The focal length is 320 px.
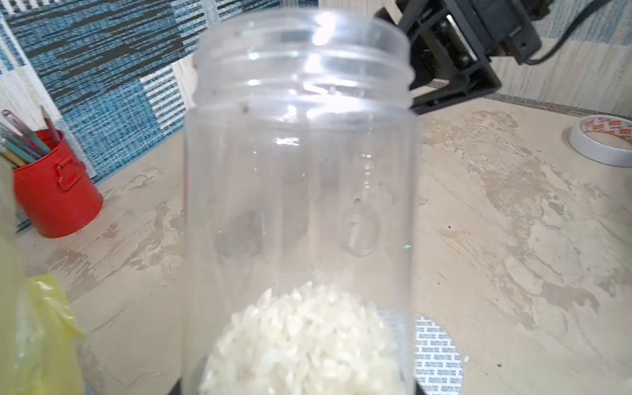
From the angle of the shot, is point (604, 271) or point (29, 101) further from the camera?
point (29, 101)

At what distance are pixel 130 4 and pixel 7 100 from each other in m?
0.23

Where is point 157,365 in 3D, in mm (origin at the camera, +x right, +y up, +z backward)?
(-153, -150, -321)

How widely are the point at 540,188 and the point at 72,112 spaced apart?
70.1cm

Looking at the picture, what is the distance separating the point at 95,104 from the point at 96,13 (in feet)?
0.45

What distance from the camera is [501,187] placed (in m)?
0.44

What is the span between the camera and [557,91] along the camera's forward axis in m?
0.59

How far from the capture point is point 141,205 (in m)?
0.45

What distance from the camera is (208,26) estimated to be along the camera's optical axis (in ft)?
2.10

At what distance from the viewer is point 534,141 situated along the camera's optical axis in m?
0.49

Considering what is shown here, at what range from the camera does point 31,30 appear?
0.42 meters

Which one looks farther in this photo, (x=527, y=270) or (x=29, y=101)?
(x=29, y=101)

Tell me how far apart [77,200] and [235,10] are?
0.48 meters

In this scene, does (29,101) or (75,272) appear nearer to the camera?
(75,272)

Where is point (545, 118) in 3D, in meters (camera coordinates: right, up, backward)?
(0.370, 0.122, -0.534)

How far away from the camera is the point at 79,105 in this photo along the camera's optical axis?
0.50 m

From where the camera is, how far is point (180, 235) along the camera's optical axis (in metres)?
0.42

